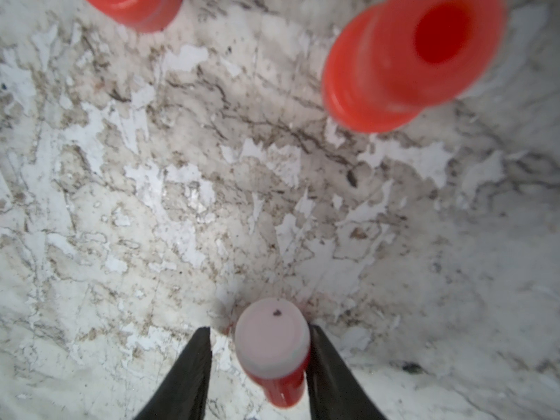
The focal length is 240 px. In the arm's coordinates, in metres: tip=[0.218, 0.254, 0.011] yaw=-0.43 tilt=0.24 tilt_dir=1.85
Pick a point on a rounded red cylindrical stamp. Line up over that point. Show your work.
Rounded red cylindrical stamp: at (274, 334)
Spot straight below the gripper: (255, 328)
Offset right in the image: about 0.009 m
Offset up in the image: about 0.015 m, ignoring height (the point only appears below the landing spot because of the viewpoint)
Image right, in the arm's axes = (cos(yaw), sin(yaw)) = (cos(-0.43), sin(-0.43)) = (0.909, -0.417)
Image up, in the arm's axes = (-sin(yaw), cos(yaw)) = (0.417, 0.909)
Move = offset right * image right + offset up * image up = 0.009 * (0.909, -0.417) + 0.015 * (0.417, 0.909) = (0.014, 0.010) m
New position = tip + move = (0.218, 0.254) + (0.014, 0.010) = (0.232, 0.264) m
Length of the move = sqrt(0.014^2 + 0.010^2) = 0.017 m
Lined up already (within 0.02 m)? 0.017 < 0.02, so yes
